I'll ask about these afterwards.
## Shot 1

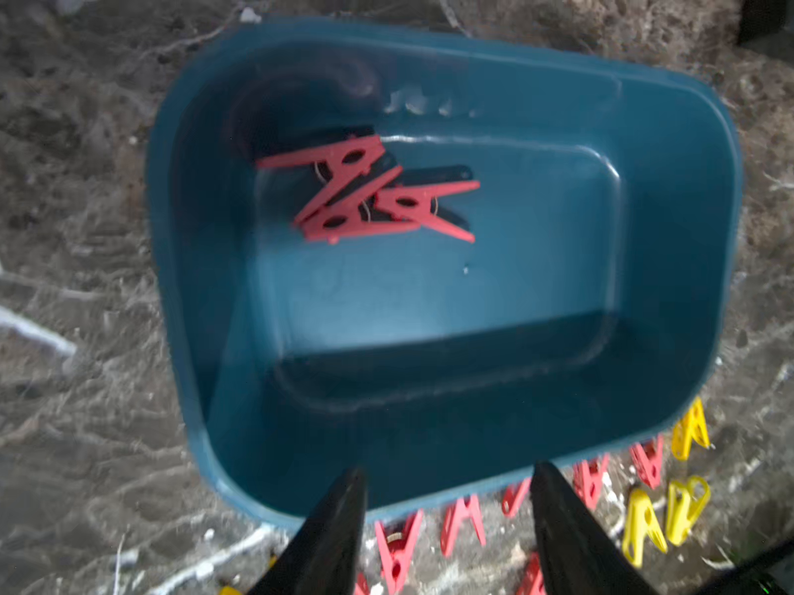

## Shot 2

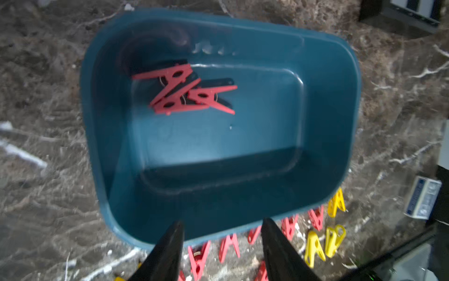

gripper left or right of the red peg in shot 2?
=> left
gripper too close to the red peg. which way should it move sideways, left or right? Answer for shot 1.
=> left
